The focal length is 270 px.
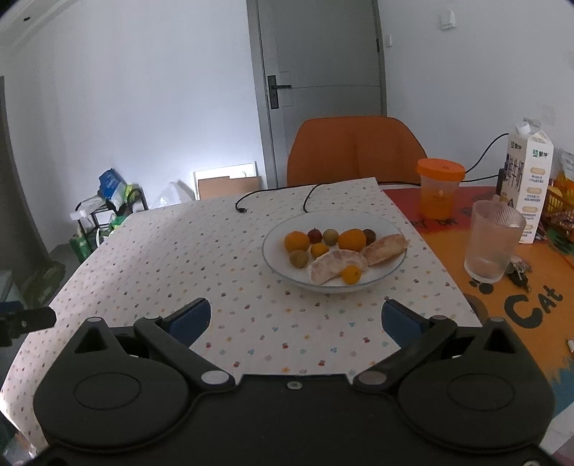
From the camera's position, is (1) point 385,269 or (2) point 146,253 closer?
(1) point 385,269

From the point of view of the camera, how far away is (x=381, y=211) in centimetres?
53.5

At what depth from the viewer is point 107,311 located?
13.14 inches

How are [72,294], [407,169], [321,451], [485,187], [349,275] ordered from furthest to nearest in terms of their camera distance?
[407,169] → [485,187] → [72,294] → [349,275] → [321,451]

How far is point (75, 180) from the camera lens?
5.703ft

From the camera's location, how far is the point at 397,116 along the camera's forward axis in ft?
5.030

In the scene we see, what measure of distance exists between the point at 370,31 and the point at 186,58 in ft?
4.208

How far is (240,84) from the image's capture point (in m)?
1.566

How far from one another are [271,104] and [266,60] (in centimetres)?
32.0

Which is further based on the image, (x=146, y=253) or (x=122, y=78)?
(x=122, y=78)

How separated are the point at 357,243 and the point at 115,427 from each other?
37.6 cm

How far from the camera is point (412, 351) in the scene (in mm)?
66

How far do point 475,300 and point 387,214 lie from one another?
262 mm

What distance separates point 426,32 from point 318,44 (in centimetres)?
77.5

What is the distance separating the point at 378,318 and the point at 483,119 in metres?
0.933

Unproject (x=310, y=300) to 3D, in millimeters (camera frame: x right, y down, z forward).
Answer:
(19, 81, 337)

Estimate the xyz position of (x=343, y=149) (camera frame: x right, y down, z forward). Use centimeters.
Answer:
(15.9, -29.2, 84.7)

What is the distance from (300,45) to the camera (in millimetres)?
1437

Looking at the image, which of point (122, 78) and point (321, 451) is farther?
point (122, 78)

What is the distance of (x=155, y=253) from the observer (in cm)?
47.4

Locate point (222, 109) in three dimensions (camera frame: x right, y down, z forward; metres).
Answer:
(-0.500, -0.873, 1.643)

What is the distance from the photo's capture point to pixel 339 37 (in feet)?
4.630

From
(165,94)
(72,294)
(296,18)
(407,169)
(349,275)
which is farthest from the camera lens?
(165,94)
